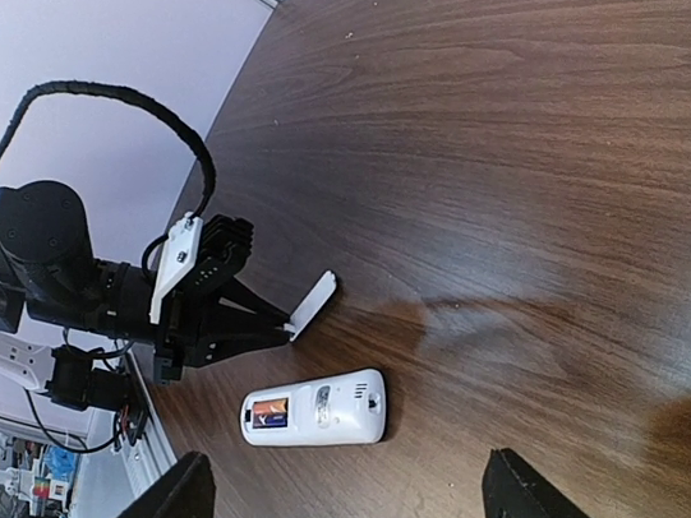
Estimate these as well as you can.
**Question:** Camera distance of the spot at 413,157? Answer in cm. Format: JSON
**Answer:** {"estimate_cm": 30.9}

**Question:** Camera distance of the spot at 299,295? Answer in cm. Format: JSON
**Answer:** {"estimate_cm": 35.7}

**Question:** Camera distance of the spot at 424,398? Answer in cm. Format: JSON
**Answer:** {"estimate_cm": 23.5}

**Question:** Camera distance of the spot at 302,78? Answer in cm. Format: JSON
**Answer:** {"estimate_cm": 50.6}

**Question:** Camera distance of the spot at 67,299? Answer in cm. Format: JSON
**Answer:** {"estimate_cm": 24.8}

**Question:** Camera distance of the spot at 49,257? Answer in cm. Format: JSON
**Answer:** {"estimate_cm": 20.1}

